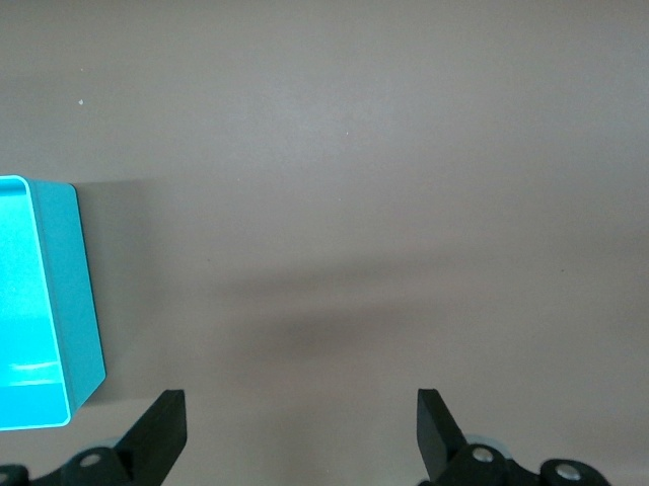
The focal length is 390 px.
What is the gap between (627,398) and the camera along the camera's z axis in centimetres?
61.2

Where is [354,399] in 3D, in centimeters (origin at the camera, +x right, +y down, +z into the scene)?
(4.2, 23.6, 60.9)

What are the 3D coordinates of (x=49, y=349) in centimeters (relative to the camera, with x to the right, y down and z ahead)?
(-42.3, 15.6, 59.2)

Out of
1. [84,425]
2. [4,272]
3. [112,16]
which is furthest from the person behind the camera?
[84,425]

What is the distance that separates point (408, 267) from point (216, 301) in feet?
0.941

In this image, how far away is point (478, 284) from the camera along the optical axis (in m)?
0.580

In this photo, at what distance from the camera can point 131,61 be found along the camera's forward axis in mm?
527

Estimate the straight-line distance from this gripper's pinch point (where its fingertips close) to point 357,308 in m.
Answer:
0.425

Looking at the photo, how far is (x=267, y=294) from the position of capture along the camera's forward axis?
581 mm

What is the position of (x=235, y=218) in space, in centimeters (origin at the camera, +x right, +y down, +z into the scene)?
(-13.1, -4.2, 56.2)

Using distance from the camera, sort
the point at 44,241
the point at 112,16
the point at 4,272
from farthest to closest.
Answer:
the point at 4,272 > the point at 112,16 > the point at 44,241

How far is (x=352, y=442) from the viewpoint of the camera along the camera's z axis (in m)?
0.621

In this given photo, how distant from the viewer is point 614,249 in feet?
1.879

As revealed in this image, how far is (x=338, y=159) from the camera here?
1.803ft

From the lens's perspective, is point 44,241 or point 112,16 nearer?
point 44,241

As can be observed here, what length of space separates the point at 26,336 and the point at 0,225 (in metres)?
0.170

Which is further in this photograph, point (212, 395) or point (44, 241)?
point (212, 395)

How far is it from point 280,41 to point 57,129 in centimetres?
33.2

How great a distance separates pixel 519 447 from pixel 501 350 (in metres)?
0.170

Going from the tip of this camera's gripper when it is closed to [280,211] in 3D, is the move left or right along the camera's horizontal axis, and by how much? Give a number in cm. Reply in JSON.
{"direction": "left", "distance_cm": 5.7}

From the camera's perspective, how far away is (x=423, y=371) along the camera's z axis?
602 millimetres

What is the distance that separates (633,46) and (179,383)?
805 millimetres

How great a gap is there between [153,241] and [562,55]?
2.051ft

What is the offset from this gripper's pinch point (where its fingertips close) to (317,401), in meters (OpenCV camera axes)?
(-0.005, 0.177, 0.445)

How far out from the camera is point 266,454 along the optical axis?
62.3 cm

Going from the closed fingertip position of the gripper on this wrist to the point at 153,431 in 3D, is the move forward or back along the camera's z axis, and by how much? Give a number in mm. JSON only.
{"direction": "back", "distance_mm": 42}

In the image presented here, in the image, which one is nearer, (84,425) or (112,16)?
(112,16)
